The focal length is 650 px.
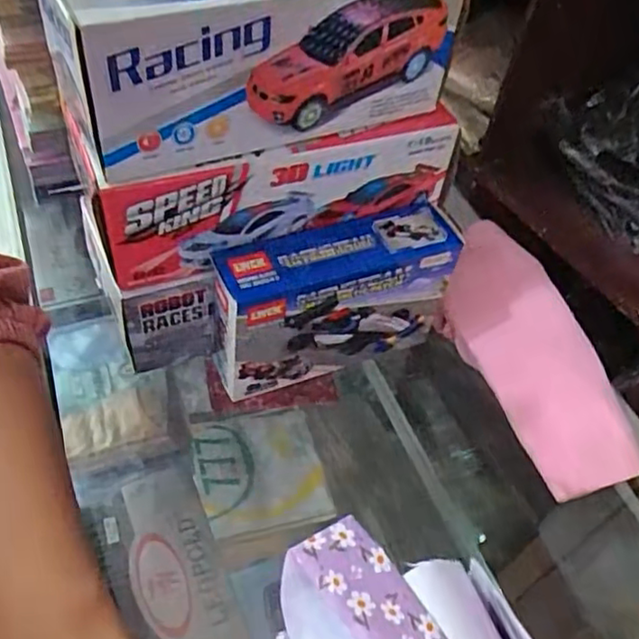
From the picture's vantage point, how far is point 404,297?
0.407m

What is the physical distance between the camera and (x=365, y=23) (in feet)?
1.042

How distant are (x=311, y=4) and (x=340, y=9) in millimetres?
15

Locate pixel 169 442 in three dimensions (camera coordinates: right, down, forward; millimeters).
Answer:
(-134, 110, 564)

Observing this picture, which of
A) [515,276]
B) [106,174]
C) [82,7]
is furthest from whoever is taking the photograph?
[515,276]

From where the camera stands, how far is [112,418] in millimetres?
548

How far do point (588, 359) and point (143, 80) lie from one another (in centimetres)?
31.1

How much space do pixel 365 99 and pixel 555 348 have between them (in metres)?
0.203

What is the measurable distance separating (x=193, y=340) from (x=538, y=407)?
0.720 ft

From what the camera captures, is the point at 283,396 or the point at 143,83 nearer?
the point at 143,83

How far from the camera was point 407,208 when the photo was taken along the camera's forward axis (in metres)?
0.406

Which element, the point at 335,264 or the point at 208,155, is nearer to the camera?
the point at 208,155

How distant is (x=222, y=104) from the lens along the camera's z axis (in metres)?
0.308

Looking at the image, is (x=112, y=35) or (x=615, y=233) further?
(x=615, y=233)

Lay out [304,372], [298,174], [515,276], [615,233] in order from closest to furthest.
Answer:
1. [298,174]
2. [304,372]
3. [515,276]
4. [615,233]

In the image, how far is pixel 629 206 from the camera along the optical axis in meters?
0.769

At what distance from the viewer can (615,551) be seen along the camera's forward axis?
0.826 metres

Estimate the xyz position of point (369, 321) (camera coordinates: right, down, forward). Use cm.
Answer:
(3.1, 0.2, 40.9)

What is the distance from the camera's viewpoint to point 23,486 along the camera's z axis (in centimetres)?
28.2

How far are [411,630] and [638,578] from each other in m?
0.726

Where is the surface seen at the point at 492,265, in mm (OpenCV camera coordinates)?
(124, -38, 477)

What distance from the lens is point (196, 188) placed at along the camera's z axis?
0.330m

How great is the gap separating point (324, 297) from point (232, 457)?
48.1 cm
